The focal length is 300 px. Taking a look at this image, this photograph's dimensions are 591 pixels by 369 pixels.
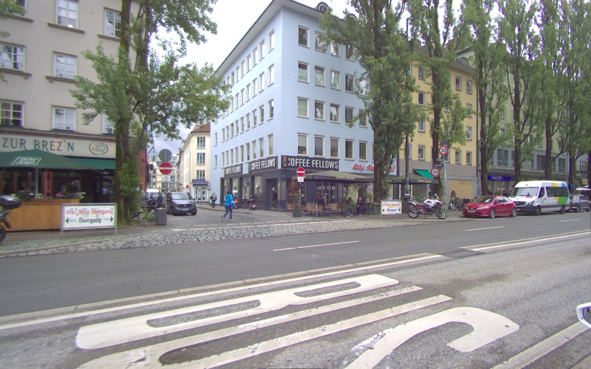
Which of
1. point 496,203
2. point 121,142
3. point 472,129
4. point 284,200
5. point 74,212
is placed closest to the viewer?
point 74,212

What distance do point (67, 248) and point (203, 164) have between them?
47.6 meters

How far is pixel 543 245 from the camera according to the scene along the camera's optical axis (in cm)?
762

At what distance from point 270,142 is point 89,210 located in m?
16.9

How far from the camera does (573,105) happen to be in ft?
111

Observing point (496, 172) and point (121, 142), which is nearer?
point (121, 142)

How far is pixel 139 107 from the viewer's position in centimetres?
1465

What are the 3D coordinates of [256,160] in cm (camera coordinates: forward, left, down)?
(2798, 377, -228)

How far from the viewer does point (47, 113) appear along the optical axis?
56.0 feet

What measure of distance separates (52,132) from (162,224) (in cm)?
946

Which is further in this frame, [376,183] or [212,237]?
[376,183]

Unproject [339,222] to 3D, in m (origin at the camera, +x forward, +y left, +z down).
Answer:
(14.55, -1.99, 1.63)

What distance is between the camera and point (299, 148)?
2683cm

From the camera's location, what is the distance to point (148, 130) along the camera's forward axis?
16.2 meters

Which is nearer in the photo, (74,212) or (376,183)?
(74,212)

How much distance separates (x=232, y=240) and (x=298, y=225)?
3.87m

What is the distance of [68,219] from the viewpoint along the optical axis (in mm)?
9681

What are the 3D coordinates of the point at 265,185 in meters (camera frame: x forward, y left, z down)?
(26.85, 2.82, -0.09)

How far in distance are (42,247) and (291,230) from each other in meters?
7.77

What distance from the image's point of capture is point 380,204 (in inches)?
664

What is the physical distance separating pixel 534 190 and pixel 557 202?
3.77 metres

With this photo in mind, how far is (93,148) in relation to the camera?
59.4ft

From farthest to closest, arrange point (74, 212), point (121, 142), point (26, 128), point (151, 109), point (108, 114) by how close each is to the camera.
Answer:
point (26, 128) > point (151, 109) > point (121, 142) > point (108, 114) > point (74, 212)
